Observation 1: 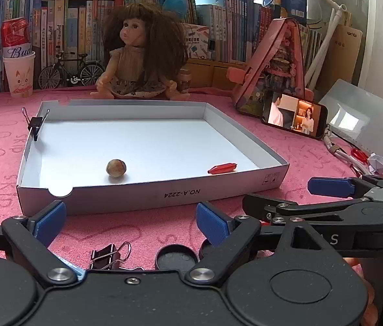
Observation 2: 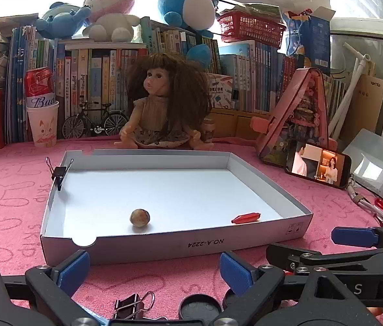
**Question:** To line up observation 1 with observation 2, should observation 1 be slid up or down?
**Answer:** Down

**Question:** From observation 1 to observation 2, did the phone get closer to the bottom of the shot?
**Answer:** Yes

